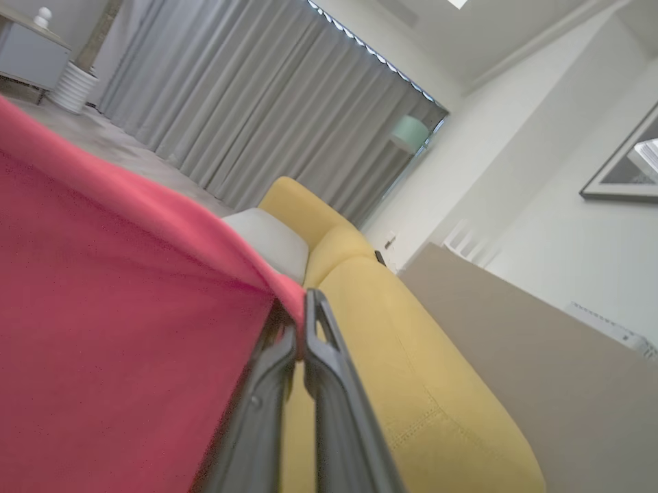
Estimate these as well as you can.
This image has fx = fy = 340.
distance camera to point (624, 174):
1.24 m
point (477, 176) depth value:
1.70 m
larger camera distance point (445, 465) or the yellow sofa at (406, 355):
the yellow sofa at (406, 355)
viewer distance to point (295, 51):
3.33 m
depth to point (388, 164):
3.54 m
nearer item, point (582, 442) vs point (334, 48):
point (582, 442)
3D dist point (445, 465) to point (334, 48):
3.63 m
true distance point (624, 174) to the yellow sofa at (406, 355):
1.18 m
